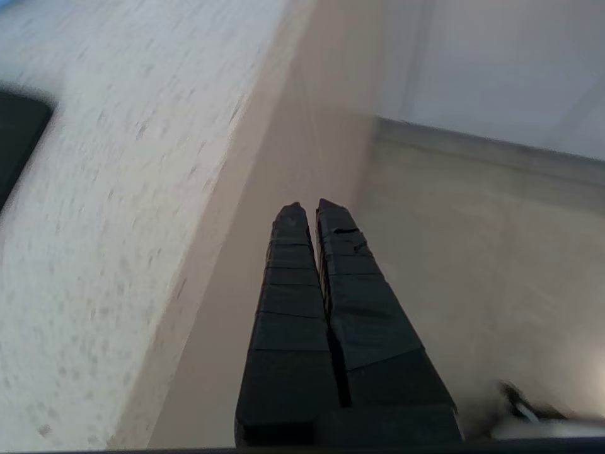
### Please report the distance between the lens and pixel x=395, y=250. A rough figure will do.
98 cm

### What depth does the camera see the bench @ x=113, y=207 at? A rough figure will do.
18 cm

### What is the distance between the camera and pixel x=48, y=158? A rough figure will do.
19 cm

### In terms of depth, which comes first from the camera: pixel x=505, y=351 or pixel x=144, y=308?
pixel x=144, y=308

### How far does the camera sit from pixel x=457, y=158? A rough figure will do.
101 cm

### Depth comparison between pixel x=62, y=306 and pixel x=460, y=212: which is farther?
pixel x=460, y=212

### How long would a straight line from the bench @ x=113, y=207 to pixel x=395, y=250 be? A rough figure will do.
85 cm

